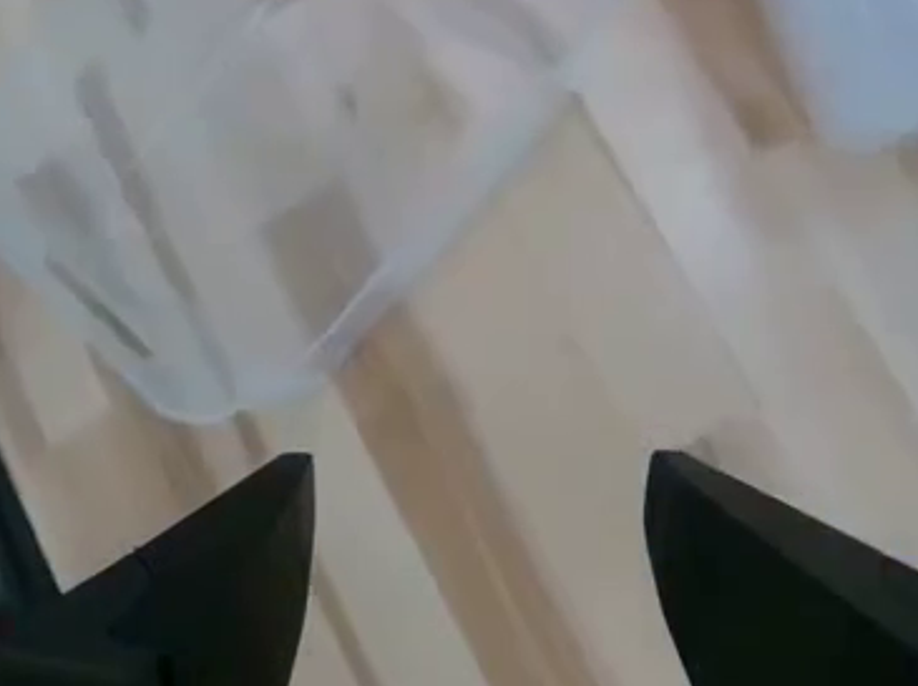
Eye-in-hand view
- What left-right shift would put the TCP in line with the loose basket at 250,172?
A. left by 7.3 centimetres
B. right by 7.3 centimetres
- A
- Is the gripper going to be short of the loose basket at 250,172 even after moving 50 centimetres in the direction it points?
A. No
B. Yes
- A
